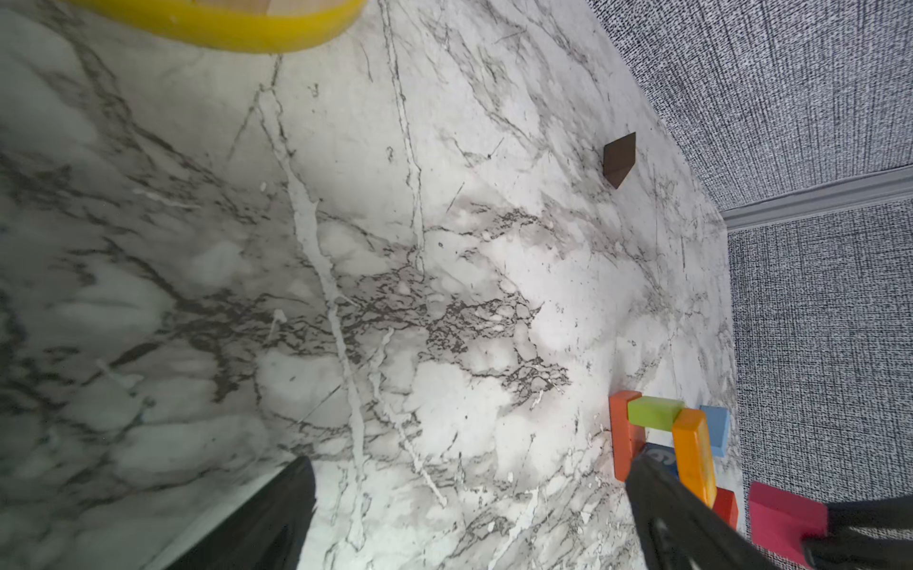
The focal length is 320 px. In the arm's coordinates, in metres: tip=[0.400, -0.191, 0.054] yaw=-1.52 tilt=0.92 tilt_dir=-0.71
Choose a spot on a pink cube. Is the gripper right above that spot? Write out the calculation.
Pink cube: pixel (787, 517)
Where the gripper would land: (387, 440)
Offset right in the picture ≈ 0.177 m
Offset up in the picture ≈ -0.049 m
Picture right, in the arm's axes = (cos(yaw), sin(yaw)) = (cos(-1.52), sin(-1.52)) = (0.051, -0.999)
Picture up, in the arm's axes = (-sin(yaw), cos(yaw)) = (0.999, 0.051)
Move = offset right × picture right + offset up × picture up = 0.177 × (0.051, -0.999) + (-0.049) × (0.999, 0.051) = (-0.040, -0.179) m
Target = tip + move = (0.400, -0.191) + (-0.040, -0.179) = (0.360, -0.370) m
Distance to move = √((-0.040)² + (-0.179)²) = 0.183 m
Lined up (within 0.02 m)? 0.183 ≥ 0.02, so no
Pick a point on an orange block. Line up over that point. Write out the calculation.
Orange block: pixel (689, 428)
Where the gripper would land: (387, 440)
Offset right in the picture ≈ 0.186 m
Offset up in the picture ≈ -0.016 m (measured parallel to the ground, though from here the point appears above the landing spot)
Picture right, in the arm's axes = (cos(yaw), sin(yaw)) = (cos(-1.52), sin(-1.52)) = (0.051, -0.999)
Picture up, in the arm's axes = (-sin(yaw), cos(yaw)) = (0.999, 0.051)
Move = offset right × picture right + offset up × picture up = 0.186 × (0.051, -0.999) + (-0.016) × (0.999, 0.051) = (-0.006, -0.187) m
Target = tip + move = (0.400, -0.191) + (-0.006, -0.187) = (0.394, -0.378) m
Distance to move = √((-0.006)² + (-0.187)²) = 0.187 m
Lined up before moving (within 0.02 m)? 0.187 ≥ 0.02, so no
